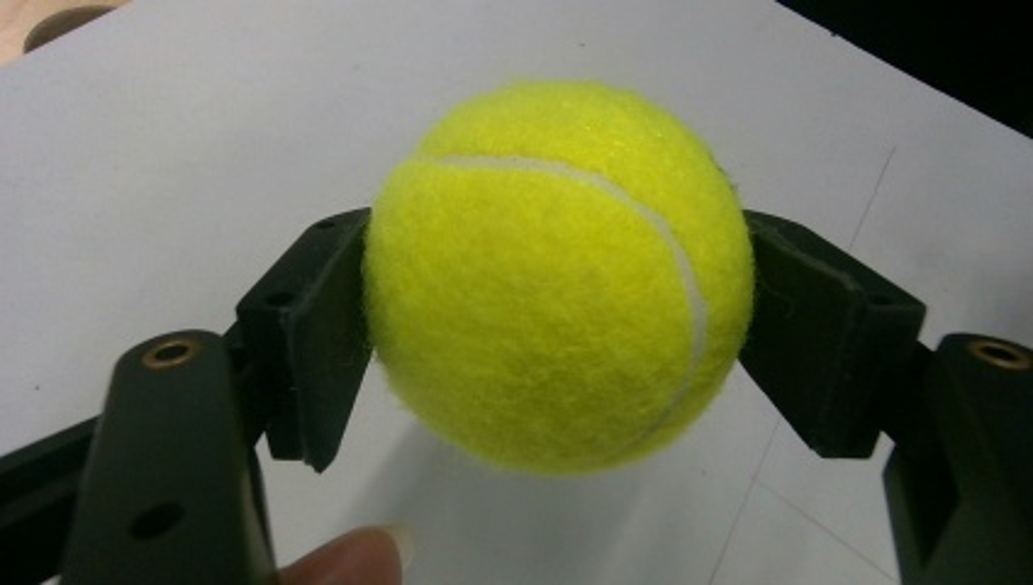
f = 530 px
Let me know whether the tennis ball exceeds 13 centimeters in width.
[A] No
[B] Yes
A
